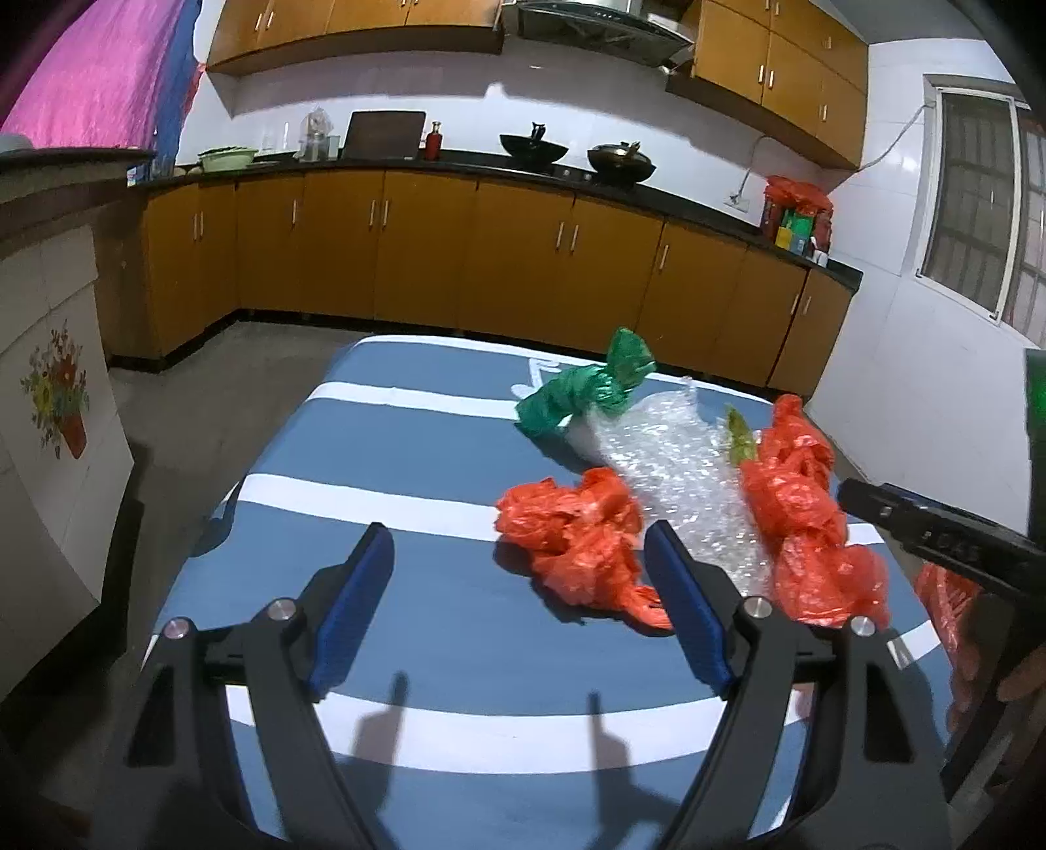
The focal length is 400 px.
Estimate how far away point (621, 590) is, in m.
0.188
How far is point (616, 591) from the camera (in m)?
0.186
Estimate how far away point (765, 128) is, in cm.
142.0
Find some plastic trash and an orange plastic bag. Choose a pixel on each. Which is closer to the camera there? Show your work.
Plastic trash: at (579, 388), depth: about 27.1 cm
Orange plastic bag: at (579, 535), depth: about 18.8 cm
Depths: 18.8 < 27.1
Closer to the camera: orange plastic bag
